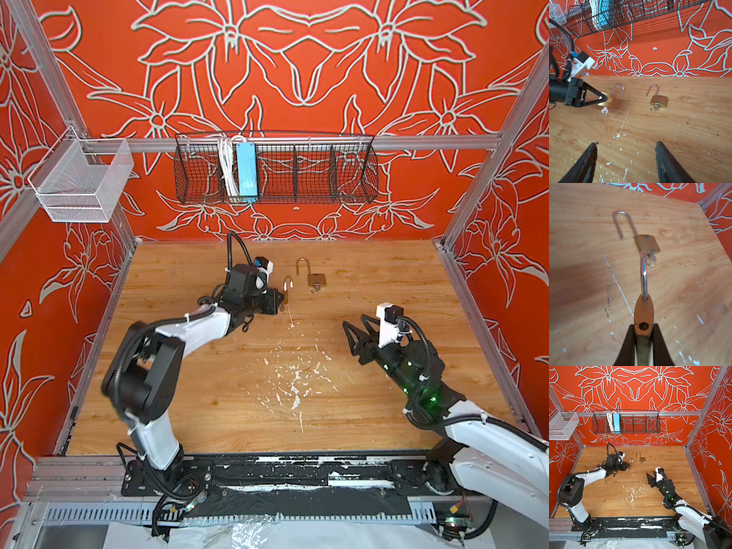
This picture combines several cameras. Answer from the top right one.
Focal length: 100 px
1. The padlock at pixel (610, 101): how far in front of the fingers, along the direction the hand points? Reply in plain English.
The axial distance from the jaws to the padlock at pixel (610, 101) is 242 mm.
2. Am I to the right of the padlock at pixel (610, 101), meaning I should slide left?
yes
